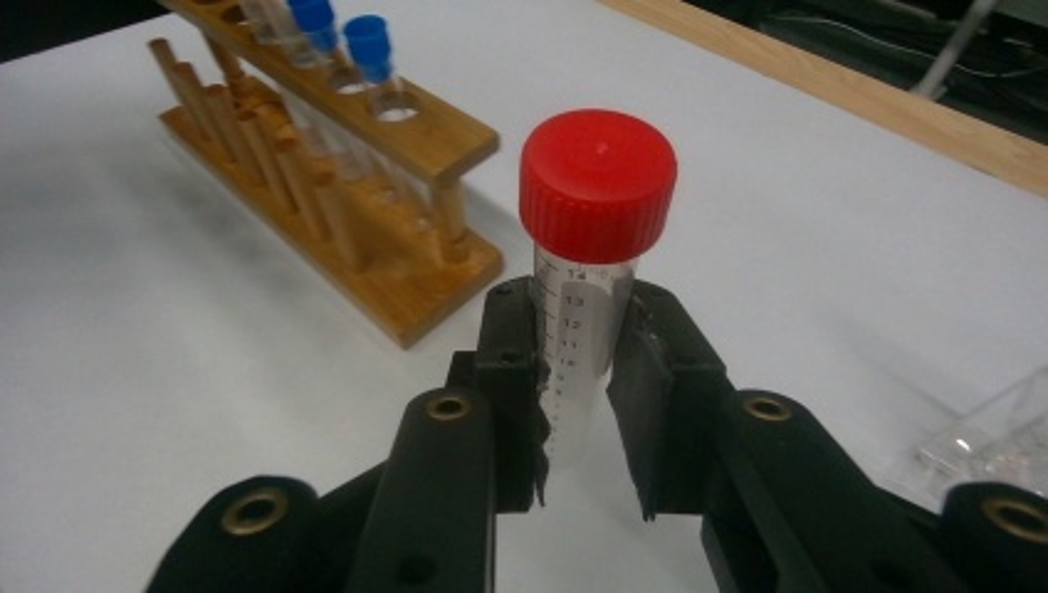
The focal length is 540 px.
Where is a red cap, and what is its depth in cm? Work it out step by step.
Pixel: (599, 161)
Edges: (592, 263), (602, 113)
Span in pixels = √((602 - 592)² + (263 - 113)²) = 150 px
Actual span ≈ 1.7 cm
Distance from the camera = focal length × actual span / span in pixels = 540 × 1.7 / 150 = 6.1 cm
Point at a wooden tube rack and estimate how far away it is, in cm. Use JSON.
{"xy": [376, 228], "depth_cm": 27.8}
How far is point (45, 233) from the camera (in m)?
0.29
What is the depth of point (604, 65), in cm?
40.2
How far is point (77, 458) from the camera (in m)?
0.22
